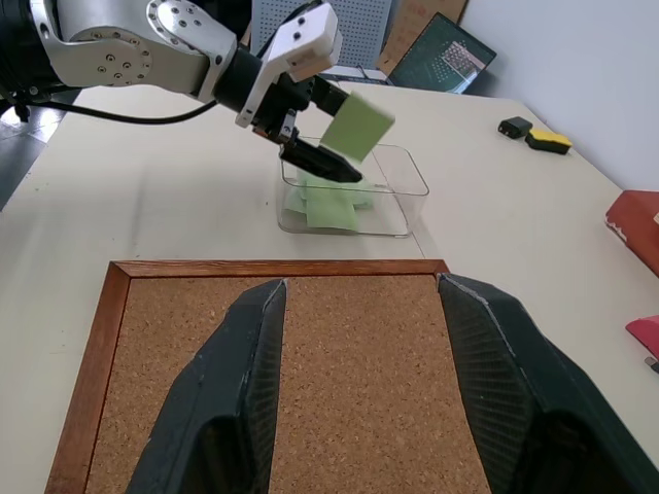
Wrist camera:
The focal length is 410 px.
what is distance of the spot at (349, 465) to the camera 23.4 cm
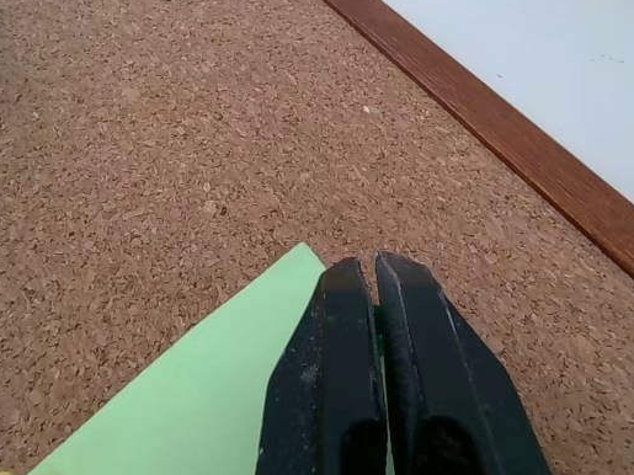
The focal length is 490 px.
what is distance of the spot at (500, 62) to the camera 16.8 cm
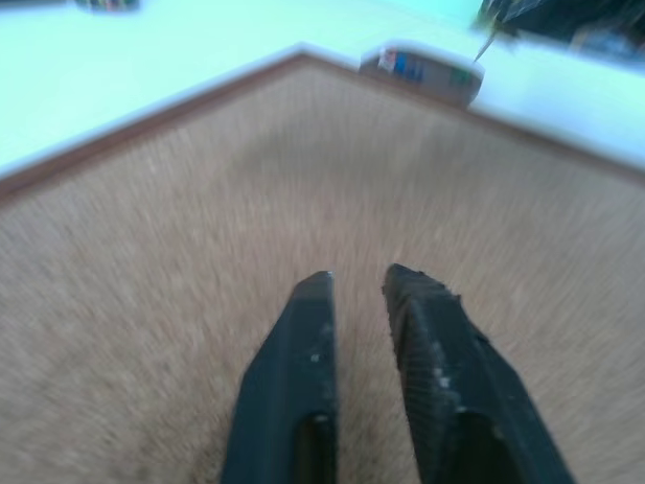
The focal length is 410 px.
what is distance of the spot at (474, 290) to the camera 15.7 cm
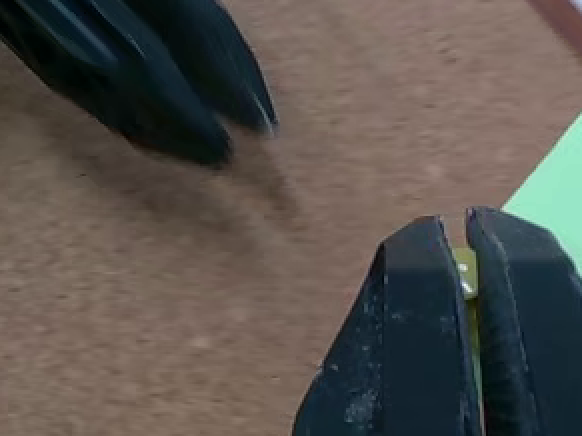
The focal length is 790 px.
what is distance of the spot at (211, 217) to the camera 20.5 cm
